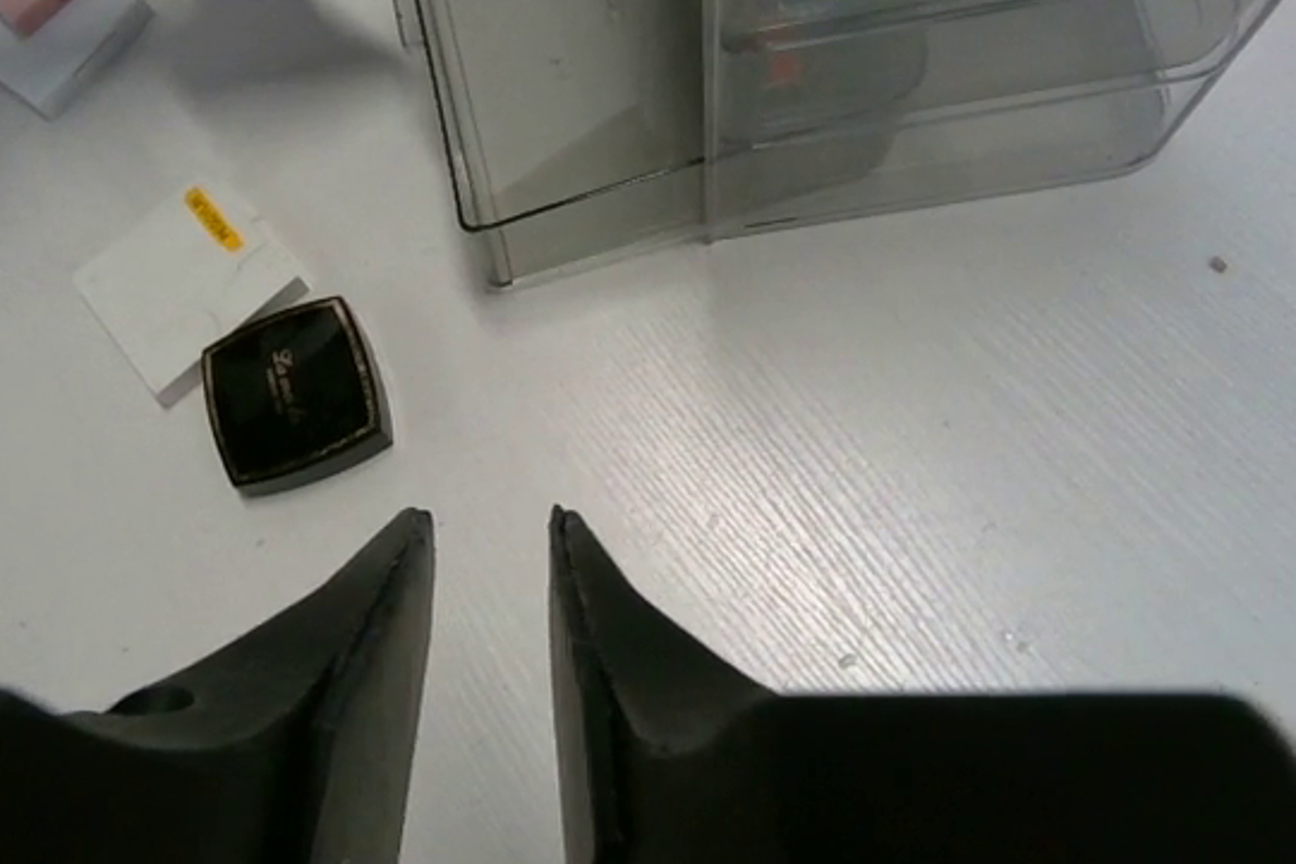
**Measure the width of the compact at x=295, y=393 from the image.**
roughly 6.9 centimetres

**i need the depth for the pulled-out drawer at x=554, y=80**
About 40.7 centimetres from the camera.

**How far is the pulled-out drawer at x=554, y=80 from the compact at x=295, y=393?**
roughly 17.7 centimetres

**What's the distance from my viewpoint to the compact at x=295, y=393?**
Approximately 35.9 centimetres.

